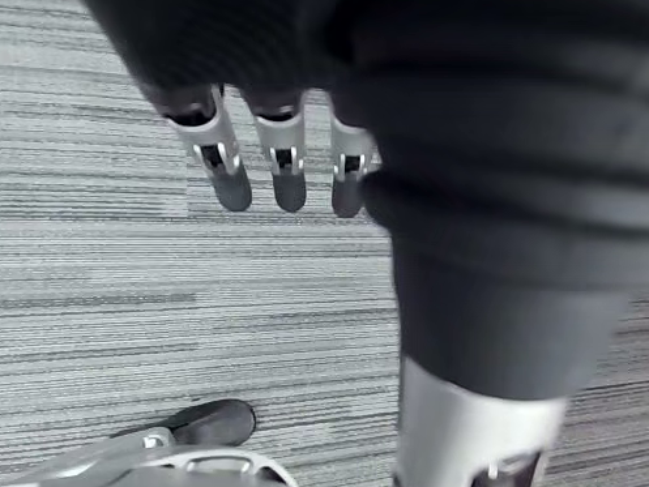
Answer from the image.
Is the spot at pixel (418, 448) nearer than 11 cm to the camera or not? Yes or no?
yes
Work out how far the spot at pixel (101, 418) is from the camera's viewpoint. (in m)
0.505 m
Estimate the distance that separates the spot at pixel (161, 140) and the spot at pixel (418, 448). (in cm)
62.8 cm
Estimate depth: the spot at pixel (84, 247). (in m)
0.552 m
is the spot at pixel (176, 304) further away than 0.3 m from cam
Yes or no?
yes
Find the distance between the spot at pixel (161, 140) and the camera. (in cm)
60.8 cm
